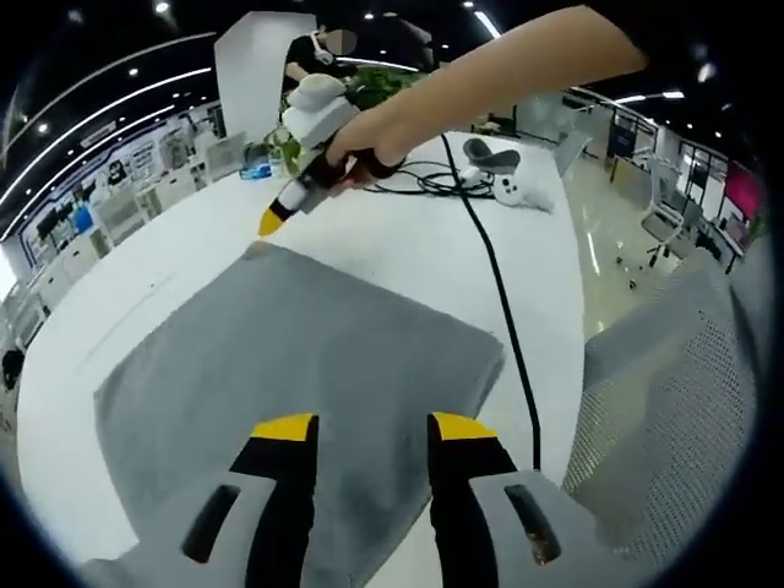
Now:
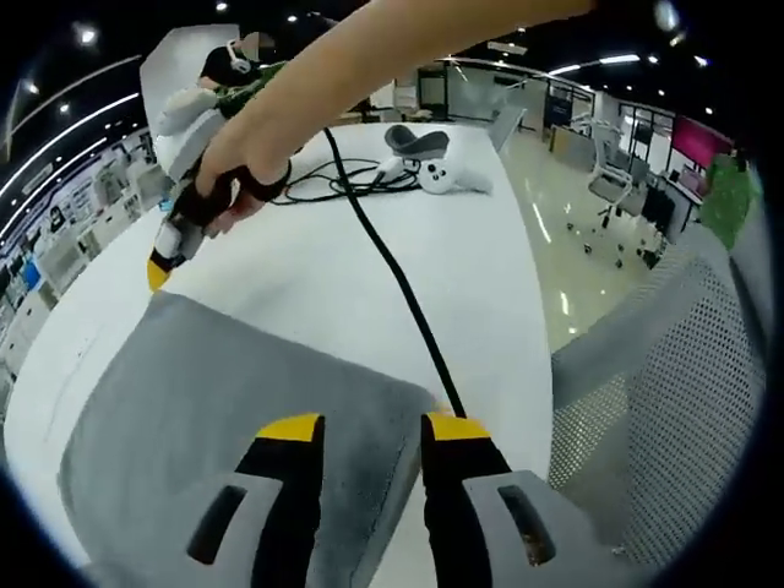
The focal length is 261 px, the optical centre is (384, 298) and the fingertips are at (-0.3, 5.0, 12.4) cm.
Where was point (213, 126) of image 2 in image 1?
[346, 113]
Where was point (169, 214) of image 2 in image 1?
[297, 176]
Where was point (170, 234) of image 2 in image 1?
[299, 190]
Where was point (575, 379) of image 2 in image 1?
[601, 364]
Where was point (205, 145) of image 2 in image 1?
[339, 126]
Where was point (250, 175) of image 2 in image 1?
[374, 157]
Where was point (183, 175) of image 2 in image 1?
[314, 146]
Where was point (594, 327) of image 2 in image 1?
[616, 324]
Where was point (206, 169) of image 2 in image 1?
[337, 145]
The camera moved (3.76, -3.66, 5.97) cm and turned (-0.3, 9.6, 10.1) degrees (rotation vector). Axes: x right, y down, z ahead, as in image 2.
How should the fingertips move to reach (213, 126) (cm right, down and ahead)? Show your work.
Match in image 1: (346, 113)
Lens distortion: too large to triangulate
Depth by eye ~ 13.5 cm
Right of the camera ~ -13.1 cm
Down from the camera ~ -13.2 cm
From the fingertips = (right, down, depth) - fingertips = (-13.1, -13.2, 13.5) - (-0.3, 5.0, 12.4) = (-12.8, -18.2, 1.1) cm
Would closing now pinch that exact spot? no
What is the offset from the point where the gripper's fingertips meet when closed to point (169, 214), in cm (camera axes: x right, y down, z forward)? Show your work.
Match in image 1: (297, 176)
Lens distortion: too large to triangulate
Depth by eye ~ 15.5 cm
Right of the camera ~ -18.0 cm
Down from the camera ~ -7.0 cm
From the fingertips = (right, down, depth) - fingertips = (-18.0, -7.0, 15.5) - (-0.3, 5.0, 12.4) = (-17.7, -12.0, 3.1) cm
Would closing now pinch that exact spot? no
